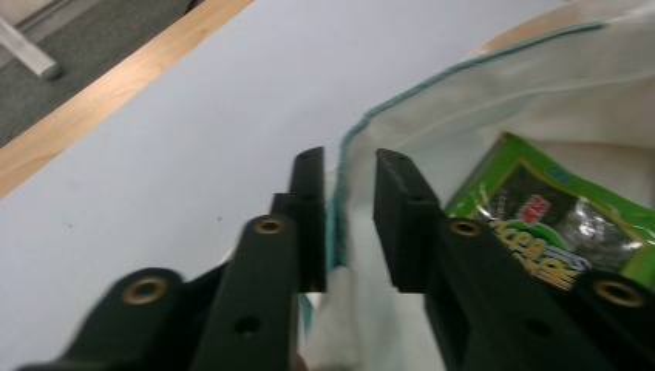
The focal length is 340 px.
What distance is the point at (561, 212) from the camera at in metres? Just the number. 0.206
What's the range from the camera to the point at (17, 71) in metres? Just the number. 1.099
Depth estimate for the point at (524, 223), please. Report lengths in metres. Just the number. 0.205
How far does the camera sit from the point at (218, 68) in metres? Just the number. 0.282
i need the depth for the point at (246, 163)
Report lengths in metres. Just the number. 0.245
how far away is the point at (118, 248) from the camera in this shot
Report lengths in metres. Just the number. 0.219
